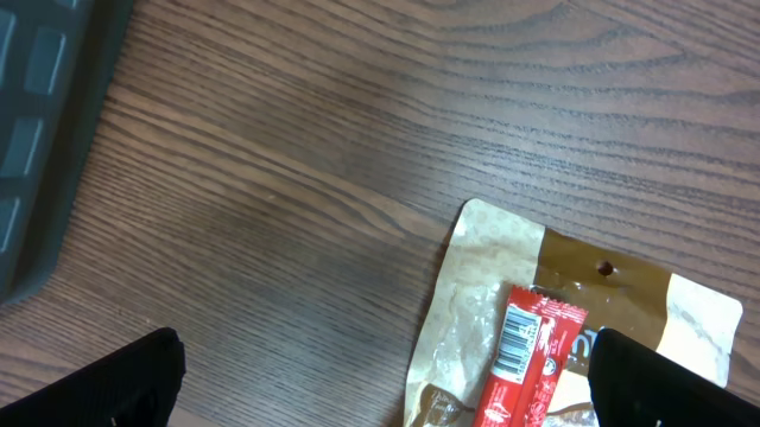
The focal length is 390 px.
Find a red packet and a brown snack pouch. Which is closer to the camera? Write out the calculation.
Red packet: pixel (542, 320), depth ≈ 17.2 cm
Brown snack pouch: pixel (505, 254), depth ≈ 19.3 cm
Comparison: 17.2 < 19.3
Closer to the camera: red packet
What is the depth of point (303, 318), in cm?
21.2
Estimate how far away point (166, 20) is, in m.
0.197
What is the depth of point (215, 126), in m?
0.202
